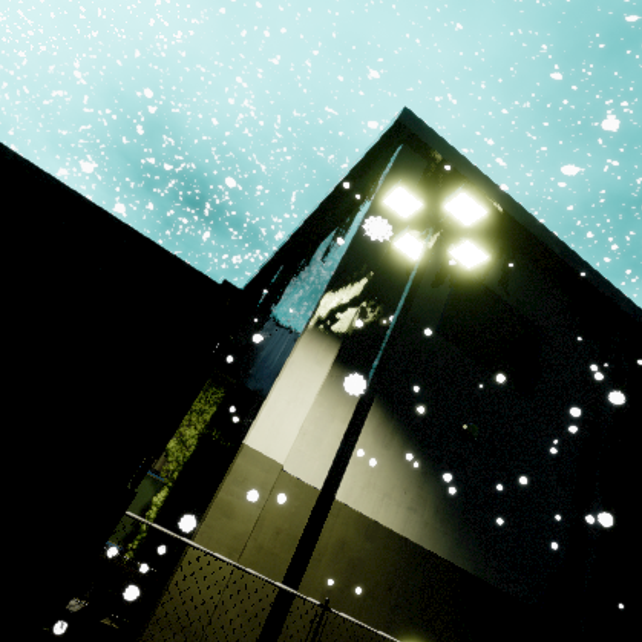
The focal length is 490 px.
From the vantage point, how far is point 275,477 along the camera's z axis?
1027 cm

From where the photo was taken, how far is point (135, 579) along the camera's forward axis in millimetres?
8946

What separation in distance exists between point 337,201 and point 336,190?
54 centimetres

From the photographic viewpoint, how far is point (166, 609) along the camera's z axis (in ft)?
29.3

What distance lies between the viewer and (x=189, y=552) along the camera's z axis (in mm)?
9301

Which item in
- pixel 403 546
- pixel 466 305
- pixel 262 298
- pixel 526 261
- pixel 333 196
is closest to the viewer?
pixel 403 546

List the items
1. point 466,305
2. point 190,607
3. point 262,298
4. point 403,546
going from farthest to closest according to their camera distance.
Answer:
point 262,298, point 466,305, point 403,546, point 190,607

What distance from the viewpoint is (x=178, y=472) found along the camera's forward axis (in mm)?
11579

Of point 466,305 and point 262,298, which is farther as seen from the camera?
point 262,298

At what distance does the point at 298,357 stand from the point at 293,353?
15cm

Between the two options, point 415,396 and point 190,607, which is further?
point 415,396

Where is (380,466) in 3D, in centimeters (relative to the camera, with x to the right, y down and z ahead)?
(146, 345, 1187)

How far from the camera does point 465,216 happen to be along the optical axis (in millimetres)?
9043

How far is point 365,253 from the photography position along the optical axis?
1281 centimetres

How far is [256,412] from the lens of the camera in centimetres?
1068

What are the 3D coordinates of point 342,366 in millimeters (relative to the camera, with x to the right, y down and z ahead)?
(559, 1110, 12171)

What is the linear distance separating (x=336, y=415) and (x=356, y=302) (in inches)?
110

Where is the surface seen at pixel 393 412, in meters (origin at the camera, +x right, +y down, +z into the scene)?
(1.84, 2.30, 12.42)

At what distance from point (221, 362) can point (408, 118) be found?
11.3 meters

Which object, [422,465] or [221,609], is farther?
[422,465]

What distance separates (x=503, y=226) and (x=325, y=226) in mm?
7199

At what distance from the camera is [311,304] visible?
12.4 m

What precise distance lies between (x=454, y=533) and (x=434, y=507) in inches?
32.8
